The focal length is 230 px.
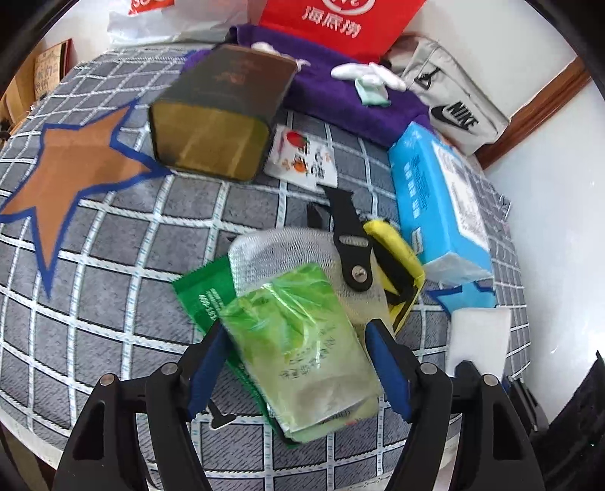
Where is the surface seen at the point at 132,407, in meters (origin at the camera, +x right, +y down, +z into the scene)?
(-0.060, 0.052, 0.055)

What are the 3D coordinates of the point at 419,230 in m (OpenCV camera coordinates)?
(0.103, -0.028, 0.179)

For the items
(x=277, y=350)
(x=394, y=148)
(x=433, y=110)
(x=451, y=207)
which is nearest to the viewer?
(x=277, y=350)

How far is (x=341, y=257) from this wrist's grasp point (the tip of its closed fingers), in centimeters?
4.6

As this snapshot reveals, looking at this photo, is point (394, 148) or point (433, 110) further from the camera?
point (433, 110)

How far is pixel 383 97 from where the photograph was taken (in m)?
0.281

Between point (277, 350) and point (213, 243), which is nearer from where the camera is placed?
point (277, 350)

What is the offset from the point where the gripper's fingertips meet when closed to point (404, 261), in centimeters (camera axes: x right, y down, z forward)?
(7.7, -3.6, 2.8)

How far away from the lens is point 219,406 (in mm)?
107

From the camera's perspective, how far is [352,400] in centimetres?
9.1

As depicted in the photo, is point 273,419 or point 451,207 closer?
point 273,419

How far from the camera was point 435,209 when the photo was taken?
161 mm

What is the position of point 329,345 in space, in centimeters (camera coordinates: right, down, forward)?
(1.3, 3.6, 9.7)

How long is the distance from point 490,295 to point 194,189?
1.159 feet

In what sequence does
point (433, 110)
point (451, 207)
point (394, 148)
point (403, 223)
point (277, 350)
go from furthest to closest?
point (433, 110), point (394, 148), point (403, 223), point (451, 207), point (277, 350)

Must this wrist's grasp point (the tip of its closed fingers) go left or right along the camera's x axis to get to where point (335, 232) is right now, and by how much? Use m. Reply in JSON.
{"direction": "right", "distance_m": 0.023}

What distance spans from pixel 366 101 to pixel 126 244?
1.105ft

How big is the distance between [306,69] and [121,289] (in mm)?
357

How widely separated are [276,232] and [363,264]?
0.056m

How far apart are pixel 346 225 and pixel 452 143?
18.59 inches

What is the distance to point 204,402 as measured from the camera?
0.223 ft

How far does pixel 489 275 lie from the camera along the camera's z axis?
0.172 metres

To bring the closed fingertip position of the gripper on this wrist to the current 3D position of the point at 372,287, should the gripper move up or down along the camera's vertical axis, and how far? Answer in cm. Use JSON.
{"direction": "up", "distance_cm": 2.0}

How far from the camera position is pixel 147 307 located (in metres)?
0.109

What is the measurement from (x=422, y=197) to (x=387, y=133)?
97 millimetres

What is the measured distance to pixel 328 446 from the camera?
11.8 cm

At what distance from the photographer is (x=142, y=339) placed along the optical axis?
103mm
